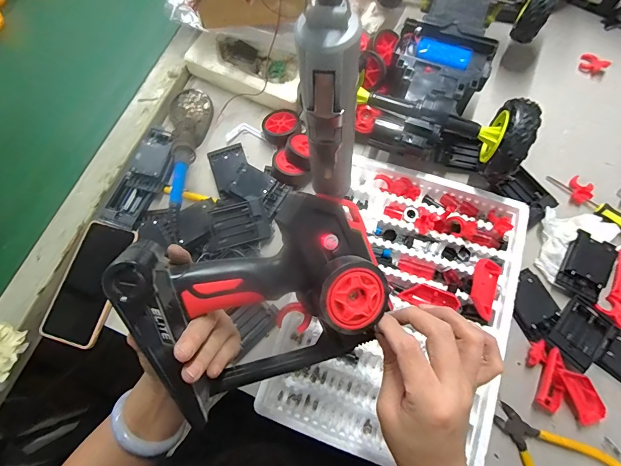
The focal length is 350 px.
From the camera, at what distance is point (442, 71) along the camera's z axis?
1.492 ft

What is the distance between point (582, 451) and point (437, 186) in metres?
0.348

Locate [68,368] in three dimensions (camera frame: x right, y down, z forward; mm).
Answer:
(-461, 257, 663)

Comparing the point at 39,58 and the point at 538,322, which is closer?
the point at 538,322

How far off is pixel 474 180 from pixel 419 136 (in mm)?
143

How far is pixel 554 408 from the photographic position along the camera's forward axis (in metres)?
0.408

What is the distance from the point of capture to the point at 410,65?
0.456m

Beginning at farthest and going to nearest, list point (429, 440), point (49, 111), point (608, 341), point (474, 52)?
point (49, 111) → point (474, 52) → point (608, 341) → point (429, 440)

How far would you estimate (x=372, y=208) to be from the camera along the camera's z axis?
0.481 meters

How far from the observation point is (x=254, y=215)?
47.3cm

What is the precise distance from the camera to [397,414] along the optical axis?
258mm

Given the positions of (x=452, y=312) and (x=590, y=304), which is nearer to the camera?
(x=452, y=312)

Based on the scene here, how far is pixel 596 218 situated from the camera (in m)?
0.472

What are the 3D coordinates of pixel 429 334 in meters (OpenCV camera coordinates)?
(0.087, 0.075, 0.256)

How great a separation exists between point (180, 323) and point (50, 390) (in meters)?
0.596

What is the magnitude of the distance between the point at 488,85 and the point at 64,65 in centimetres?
69.4

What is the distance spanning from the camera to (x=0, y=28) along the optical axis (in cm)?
61.1

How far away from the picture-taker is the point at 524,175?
50.5cm

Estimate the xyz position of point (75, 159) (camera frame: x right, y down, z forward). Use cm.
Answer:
(-35.3, -11.0, 52.5)

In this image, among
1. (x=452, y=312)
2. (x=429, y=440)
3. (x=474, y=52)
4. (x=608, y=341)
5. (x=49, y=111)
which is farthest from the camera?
(x=49, y=111)

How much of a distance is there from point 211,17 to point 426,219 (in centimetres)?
40.4

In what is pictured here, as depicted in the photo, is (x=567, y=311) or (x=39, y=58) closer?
(x=567, y=311)

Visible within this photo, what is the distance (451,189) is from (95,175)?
509mm
